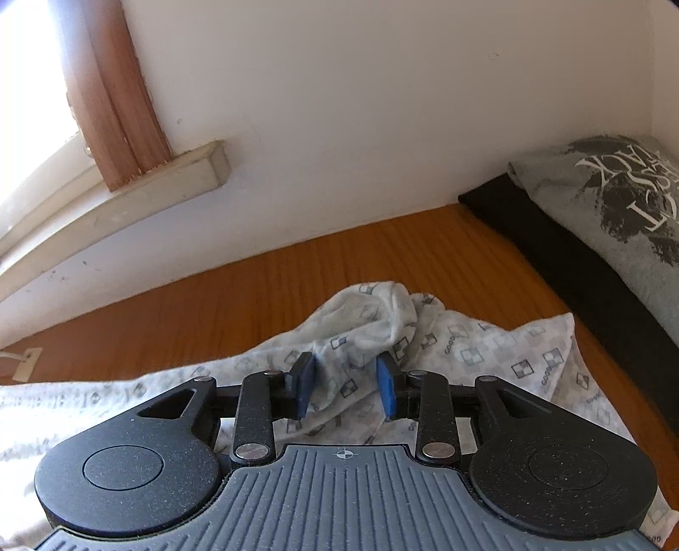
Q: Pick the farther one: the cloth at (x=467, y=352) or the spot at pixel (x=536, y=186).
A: That would be the spot at pixel (x=536, y=186).
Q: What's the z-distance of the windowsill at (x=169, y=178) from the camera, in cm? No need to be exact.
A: Around 19 cm.
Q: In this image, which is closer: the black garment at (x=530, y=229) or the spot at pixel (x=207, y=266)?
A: The black garment at (x=530, y=229) is nearer.
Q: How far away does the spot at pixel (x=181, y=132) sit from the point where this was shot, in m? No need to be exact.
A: Around 0.20 m.
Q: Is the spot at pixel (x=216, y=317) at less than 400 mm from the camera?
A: yes
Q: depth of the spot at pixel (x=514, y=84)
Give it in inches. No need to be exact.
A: Close to 9 in.
